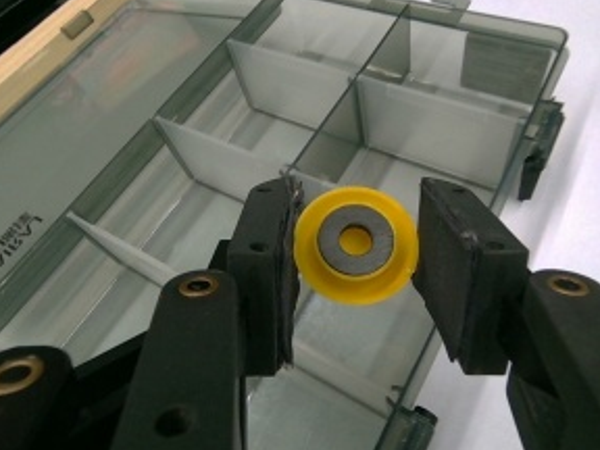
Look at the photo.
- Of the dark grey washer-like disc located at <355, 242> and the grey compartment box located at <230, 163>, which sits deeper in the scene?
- My answer is the grey compartment box.
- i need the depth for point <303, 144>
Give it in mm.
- Around 213 mm.
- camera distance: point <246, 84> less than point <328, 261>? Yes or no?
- No.
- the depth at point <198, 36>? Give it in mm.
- Roughly 271 mm.
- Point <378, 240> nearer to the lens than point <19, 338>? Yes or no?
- Yes.
